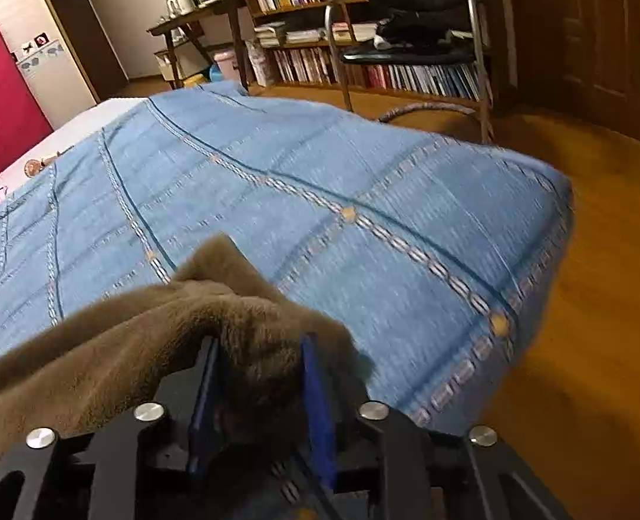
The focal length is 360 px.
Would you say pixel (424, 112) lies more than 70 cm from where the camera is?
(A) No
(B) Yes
B

